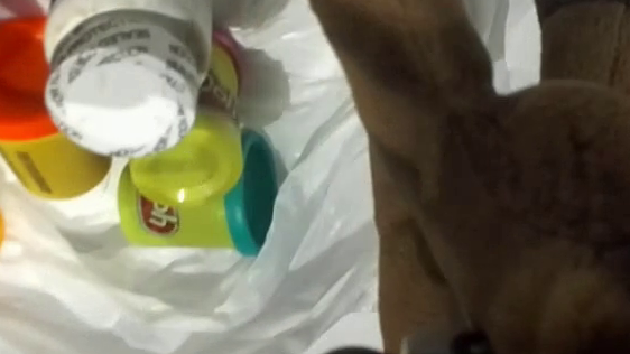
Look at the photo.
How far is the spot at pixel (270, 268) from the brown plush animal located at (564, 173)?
The distance is about 25.9 cm.
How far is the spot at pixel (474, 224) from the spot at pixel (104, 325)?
The distance is about 28.9 cm.
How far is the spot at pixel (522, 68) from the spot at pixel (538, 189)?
The distance is about 21.7 cm.
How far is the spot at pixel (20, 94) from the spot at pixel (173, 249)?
The distance is about 11.2 cm.
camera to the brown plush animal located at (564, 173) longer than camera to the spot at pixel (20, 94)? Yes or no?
No
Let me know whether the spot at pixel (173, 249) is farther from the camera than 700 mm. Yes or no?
No
